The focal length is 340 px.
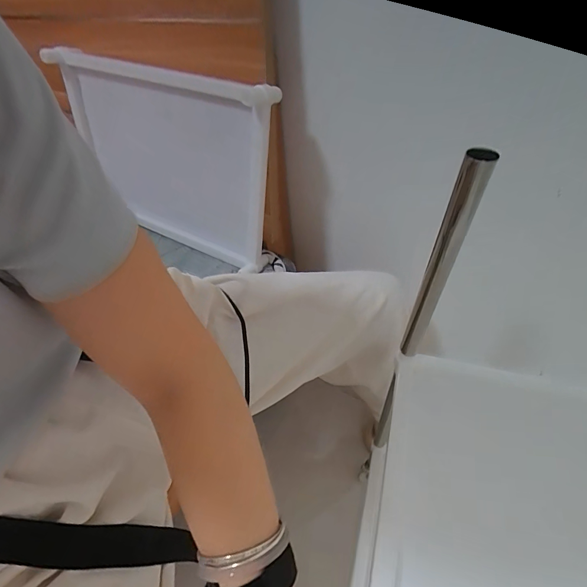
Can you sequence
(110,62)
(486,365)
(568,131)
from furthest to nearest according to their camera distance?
(110,62)
(486,365)
(568,131)

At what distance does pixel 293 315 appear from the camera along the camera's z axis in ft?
1.530

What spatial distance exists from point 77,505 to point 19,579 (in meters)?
0.056

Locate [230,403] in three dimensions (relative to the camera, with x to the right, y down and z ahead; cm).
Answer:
(-4.4, 7.6, 23.5)

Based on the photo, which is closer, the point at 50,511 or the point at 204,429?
the point at 204,429

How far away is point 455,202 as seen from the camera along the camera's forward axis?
276 millimetres

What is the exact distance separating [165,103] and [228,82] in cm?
14.1

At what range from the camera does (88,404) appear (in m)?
0.299

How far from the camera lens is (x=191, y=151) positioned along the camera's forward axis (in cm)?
59.8

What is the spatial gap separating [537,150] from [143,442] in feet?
1.407

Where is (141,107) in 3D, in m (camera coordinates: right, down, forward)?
(-0.261, -0.320, 0.589)

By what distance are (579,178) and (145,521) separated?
1.707ft

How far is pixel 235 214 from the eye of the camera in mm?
615

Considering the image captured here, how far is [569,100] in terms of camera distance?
23.0 cm

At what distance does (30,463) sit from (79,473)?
3.7 cm

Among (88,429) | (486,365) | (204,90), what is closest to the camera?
(88,429)

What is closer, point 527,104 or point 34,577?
point 527,104

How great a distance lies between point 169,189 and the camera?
662mm

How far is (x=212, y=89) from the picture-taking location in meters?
0.510

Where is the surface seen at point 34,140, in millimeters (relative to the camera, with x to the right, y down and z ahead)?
(-118, -70, 156)

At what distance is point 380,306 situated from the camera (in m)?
0.500

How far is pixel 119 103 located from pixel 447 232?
597 mm

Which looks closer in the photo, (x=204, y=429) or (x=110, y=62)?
(x=204, y=429)
